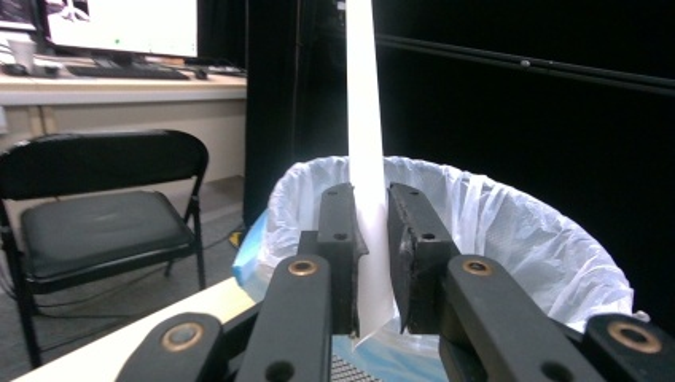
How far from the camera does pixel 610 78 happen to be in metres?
0.90

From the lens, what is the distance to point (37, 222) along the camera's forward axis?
962mm

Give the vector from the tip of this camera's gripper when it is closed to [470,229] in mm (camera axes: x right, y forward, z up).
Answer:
(119, 220, -30)

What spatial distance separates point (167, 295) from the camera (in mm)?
1321

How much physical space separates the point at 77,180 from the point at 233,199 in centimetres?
133.6

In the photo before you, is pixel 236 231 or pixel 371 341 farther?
pixel 236 231

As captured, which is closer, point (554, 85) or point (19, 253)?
point (19, 253)

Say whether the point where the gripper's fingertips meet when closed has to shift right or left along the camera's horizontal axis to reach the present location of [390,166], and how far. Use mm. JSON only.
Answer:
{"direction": "right", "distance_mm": 44}

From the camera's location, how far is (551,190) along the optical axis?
1.05m

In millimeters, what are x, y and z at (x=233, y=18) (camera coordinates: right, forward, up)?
(-582, 1913, 964)

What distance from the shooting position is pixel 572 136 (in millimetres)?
978

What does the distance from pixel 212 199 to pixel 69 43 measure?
3.264ft

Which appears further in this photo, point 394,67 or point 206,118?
point 206,118

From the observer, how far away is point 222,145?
1807 mm

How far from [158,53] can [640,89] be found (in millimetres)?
1843

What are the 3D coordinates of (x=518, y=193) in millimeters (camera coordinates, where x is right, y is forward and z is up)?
(164, 313, -2)

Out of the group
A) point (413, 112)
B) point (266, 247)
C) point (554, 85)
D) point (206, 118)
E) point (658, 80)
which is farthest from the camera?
point (206, 118)

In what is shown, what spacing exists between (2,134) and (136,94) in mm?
432

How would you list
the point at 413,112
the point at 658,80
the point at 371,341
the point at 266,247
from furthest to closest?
the point at 413,112 > the point at 658,80 > the point at 266,247 > the point at 371,341

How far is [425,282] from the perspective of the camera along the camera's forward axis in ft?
0.26

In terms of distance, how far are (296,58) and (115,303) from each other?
1182 millimetres

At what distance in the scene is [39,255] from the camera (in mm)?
853

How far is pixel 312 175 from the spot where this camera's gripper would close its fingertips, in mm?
191

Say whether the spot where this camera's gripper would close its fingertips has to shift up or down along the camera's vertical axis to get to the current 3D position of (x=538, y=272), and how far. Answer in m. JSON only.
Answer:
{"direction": "down", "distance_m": 0.059}

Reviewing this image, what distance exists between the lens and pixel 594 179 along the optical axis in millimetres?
965

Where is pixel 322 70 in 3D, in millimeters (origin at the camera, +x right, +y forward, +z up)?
(-69, 1539, 537)

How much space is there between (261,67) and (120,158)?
773 mm
